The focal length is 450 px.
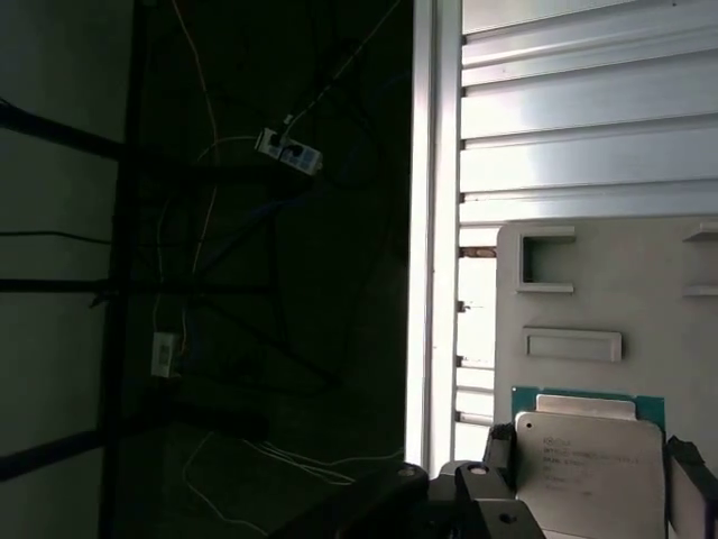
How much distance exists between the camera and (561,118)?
275 millimetres

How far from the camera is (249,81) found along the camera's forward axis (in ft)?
4.481

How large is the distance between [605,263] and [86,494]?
66.12 inches

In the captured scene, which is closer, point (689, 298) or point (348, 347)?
point (689, 298)

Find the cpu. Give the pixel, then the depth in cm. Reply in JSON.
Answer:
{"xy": [583, 449], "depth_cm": 15.0}

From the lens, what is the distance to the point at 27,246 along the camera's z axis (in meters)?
1.167

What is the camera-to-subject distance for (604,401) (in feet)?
0.520

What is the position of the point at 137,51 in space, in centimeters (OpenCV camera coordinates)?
(-75.6, -78.1, 151.5)

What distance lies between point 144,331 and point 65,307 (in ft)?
0.886

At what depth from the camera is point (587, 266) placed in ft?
0.855

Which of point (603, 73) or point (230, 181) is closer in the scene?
point (603, 73)

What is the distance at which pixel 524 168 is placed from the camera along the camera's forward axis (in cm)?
28.6

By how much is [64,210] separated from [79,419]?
64.1cm

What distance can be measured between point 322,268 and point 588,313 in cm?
99.0

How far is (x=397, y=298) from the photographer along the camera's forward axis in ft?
3.681

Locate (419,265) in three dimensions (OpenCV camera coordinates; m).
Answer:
(0.042, -0.009, 0.302)

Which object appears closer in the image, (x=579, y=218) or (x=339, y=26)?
(x=579, y=218)

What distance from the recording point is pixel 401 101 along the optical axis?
1142 millimetres
